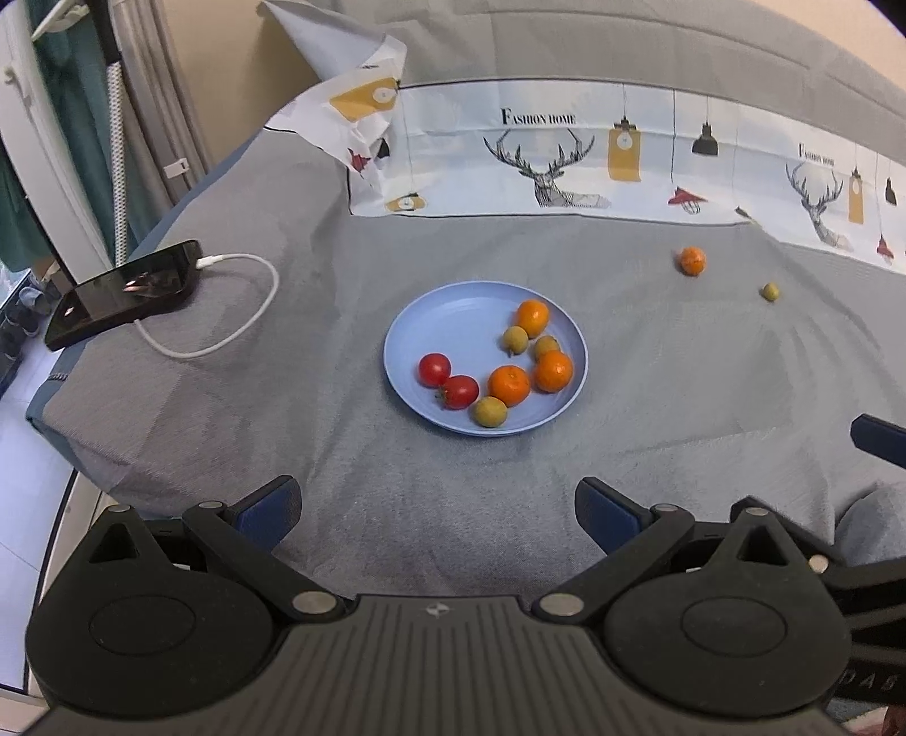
If something struck the black phone on its right as seen in the photo, would the black phone move toward the edge or the middle of the frame?
The edge

Scanning the image column by column from left to right, which do you reach first, the black phone or the orange at column 508, row 384?
The black phone

